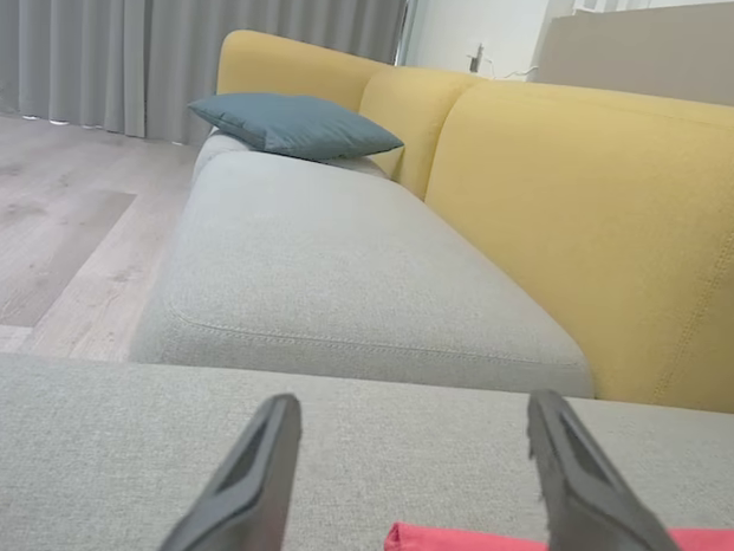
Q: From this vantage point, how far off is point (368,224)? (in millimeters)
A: 1006 millimeters
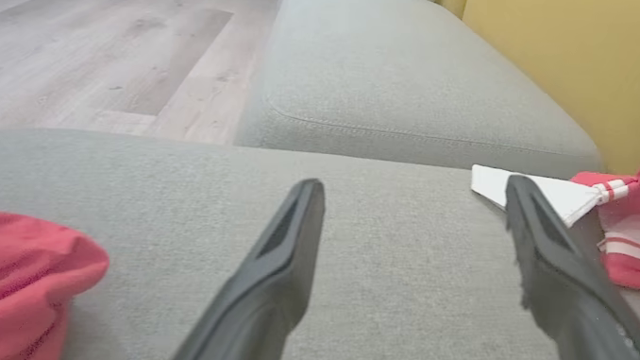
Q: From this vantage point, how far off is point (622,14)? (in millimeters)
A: 698 millimeters
